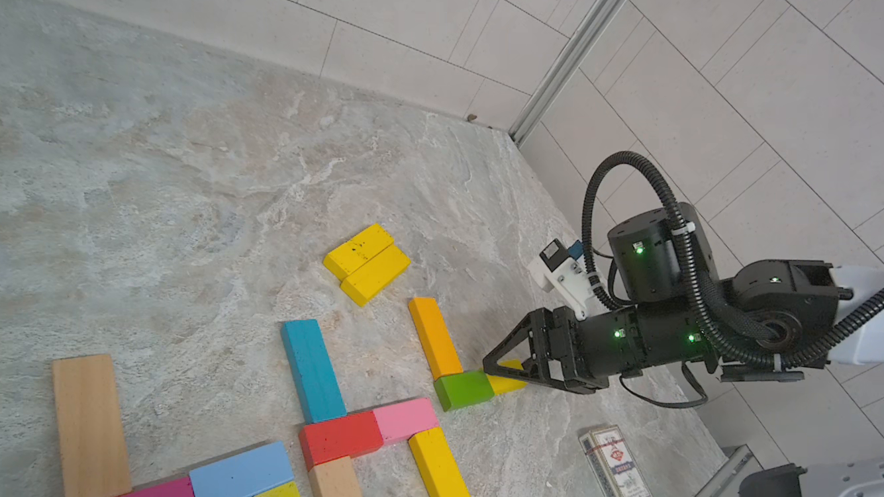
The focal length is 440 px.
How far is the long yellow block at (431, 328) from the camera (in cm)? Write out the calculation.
Physical span: about 8.7 cm
Edges: (420, 297), (448, 375)
Span in the image = sqrt((448 - 420)^2 + (375 - 297)^2) = 83 px
Distance from the camera = focal length * physical span / span in the image = 440 * 8.7 / 83 = 46.1 cm
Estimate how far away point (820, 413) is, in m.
0.663
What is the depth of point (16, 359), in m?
0.271
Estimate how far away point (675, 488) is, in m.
0.572
